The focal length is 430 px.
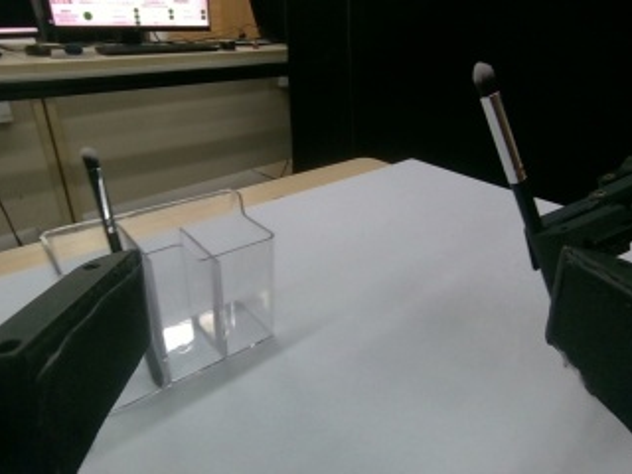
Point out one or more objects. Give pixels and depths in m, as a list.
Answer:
- organizer (212, 287): 0.261 m
- held brush (502, 127): 0.176 m

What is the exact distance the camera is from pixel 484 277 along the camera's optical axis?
40.6 centimetres

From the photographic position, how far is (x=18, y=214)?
1303 mm

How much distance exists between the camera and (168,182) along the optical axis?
165.0cm

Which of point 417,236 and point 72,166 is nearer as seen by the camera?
point 417,236

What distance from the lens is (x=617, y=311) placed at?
0.242 ft

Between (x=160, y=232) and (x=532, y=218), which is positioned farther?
(x=160, y=232)

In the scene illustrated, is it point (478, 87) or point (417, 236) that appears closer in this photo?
point (478, 87)

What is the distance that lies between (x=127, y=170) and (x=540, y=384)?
1517mm

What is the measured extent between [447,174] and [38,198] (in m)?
1.275

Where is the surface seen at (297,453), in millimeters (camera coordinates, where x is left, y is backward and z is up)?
(11, -237, -120)

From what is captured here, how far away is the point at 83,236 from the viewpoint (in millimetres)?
253

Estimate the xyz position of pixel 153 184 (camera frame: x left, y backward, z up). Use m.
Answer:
(0.620, -1.604, 0.199)

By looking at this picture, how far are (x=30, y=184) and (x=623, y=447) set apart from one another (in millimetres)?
1522

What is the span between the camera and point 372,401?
0.271 meters

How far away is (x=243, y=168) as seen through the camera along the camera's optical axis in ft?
6.147

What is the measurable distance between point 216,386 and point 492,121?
0.222m

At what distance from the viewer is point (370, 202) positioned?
552mm
